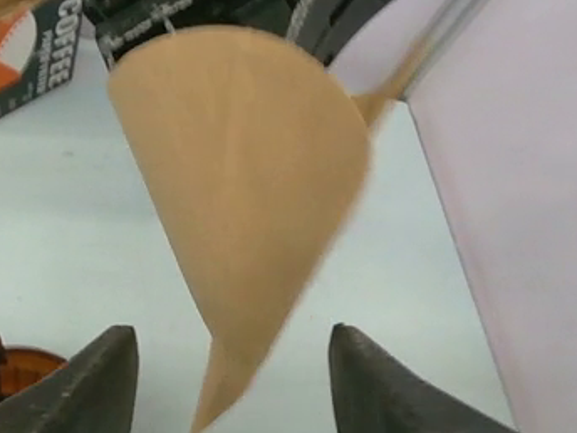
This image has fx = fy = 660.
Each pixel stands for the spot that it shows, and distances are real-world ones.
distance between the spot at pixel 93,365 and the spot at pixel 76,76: 25.6 inches
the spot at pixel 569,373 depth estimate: 26.2 inches
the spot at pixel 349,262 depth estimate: 28.6 inches
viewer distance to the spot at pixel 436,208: 33.1 inches
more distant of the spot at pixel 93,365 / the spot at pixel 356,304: the spot at pixel 356,304
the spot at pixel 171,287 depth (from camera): 23.9 inches
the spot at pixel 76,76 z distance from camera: 27.9 inches
